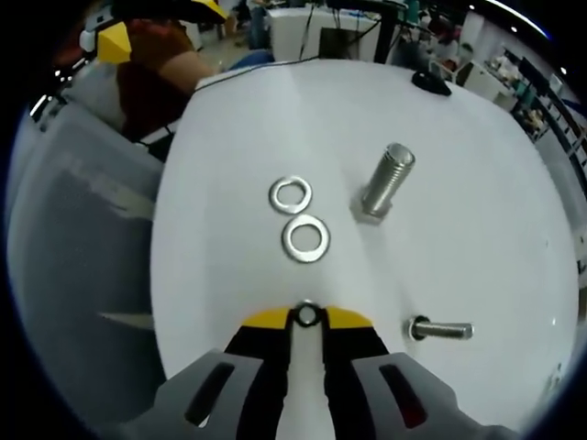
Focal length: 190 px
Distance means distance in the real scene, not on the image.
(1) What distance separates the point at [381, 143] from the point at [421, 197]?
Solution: 7.3 centimeters
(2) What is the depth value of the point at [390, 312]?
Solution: 12.0 centimeters
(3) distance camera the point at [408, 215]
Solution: 15.0 centimeters
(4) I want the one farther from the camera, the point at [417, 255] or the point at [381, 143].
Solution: the point at [381, 143]
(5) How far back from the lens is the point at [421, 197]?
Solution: 15.7 centimeters
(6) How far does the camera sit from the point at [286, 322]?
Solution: 8.7 centimeters
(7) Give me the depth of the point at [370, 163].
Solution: 17.3 centimeters
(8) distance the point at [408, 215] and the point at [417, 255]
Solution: 3.5 centimeters
